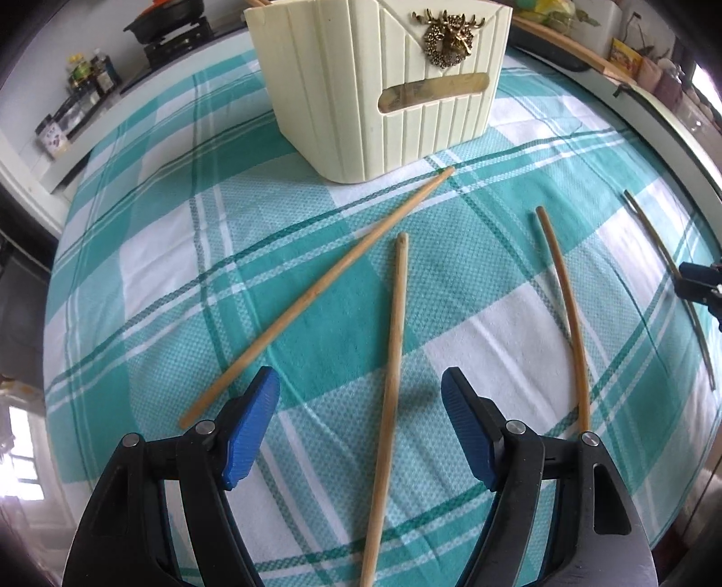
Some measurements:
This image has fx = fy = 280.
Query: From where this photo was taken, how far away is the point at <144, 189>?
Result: 20.9 centimeters
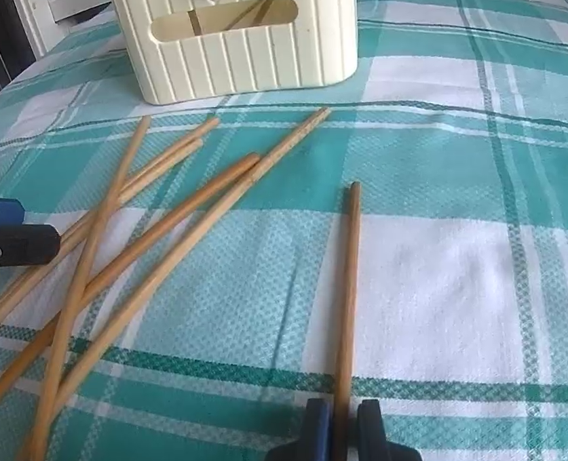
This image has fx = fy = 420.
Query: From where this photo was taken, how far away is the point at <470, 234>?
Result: 16.4 centimeters
